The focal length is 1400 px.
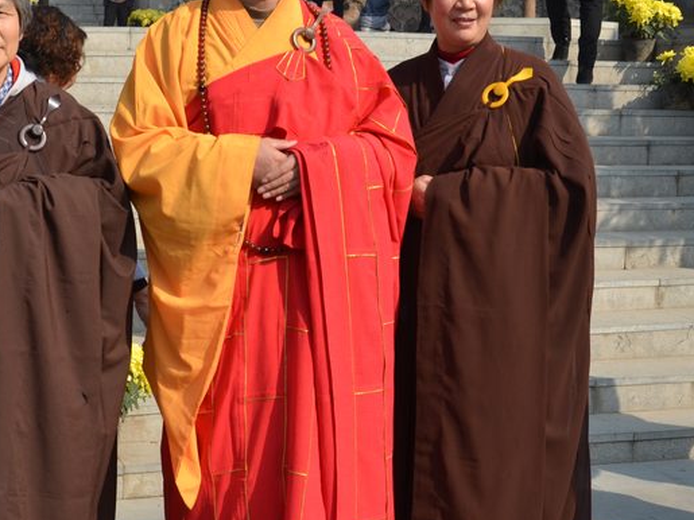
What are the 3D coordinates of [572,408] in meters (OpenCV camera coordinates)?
(0.59, 0.39, 3.68)

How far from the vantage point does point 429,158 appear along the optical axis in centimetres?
369

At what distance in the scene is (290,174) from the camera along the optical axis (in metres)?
3.37

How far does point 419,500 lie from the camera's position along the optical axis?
360 centimetres

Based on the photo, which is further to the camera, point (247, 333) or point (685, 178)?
point (685, 178)

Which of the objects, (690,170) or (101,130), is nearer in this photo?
(101,130)

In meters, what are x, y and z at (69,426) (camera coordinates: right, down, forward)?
(-0.67, 0.40, 3.37)

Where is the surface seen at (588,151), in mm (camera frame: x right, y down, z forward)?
(640, -288, 3716)

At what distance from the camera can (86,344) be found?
11.2 feet

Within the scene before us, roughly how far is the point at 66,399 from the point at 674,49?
709 cm

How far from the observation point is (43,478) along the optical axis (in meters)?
3.37

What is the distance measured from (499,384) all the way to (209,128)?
3.20ft

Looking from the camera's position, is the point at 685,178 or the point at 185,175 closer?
the point at 185,175

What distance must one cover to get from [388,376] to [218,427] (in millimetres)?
442

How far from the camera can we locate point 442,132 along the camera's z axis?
3.67m

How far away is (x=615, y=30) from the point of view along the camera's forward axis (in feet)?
33.4

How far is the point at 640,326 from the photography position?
6.42 m

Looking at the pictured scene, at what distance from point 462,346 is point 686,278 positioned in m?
3.66

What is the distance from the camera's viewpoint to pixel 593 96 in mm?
8848

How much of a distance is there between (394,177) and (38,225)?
881 millimetres

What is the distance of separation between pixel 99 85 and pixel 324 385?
4.92m
